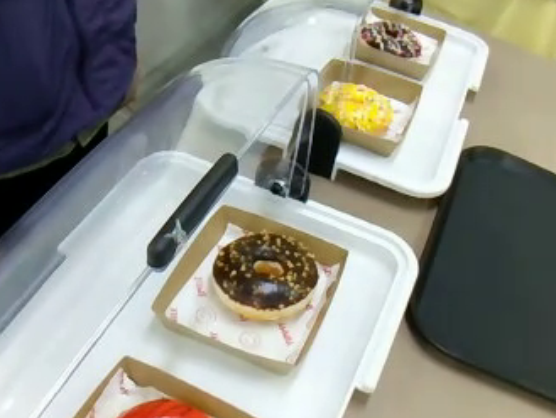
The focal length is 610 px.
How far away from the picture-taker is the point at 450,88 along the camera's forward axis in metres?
0.864

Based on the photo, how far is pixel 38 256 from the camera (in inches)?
19.31

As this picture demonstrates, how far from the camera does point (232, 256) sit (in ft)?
1.754

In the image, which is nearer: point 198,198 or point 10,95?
point 198,198

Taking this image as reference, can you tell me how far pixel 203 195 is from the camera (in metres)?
0.335

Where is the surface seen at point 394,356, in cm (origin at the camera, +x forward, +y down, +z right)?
(52.3, 12.8, 10.4)

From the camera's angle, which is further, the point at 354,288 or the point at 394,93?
the point at 394,93

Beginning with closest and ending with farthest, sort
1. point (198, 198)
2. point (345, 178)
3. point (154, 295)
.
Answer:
1. point (198, 198)
2. point (154, 295)
3. point (345, 178)

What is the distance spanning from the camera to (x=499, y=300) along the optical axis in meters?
0.588

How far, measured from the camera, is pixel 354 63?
83.5 cm

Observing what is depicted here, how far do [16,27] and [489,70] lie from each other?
716 mm

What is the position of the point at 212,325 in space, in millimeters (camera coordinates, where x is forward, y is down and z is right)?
(511, 99, -56)

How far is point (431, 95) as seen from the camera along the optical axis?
0.841 metres

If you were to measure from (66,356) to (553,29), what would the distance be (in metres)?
1.353

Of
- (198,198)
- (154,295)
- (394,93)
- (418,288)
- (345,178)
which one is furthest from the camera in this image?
(394,93)

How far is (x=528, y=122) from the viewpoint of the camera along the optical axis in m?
0.843

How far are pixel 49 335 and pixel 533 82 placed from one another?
0.830m

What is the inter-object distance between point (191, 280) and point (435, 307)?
23.2cm

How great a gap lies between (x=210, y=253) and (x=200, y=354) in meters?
0.106

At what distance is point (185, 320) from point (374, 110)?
0.370 meters

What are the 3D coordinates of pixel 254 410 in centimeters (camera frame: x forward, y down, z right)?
(46.0, 15.6, -1.7)

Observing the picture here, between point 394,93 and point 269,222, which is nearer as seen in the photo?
point 269,222

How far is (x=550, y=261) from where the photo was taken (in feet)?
2.104
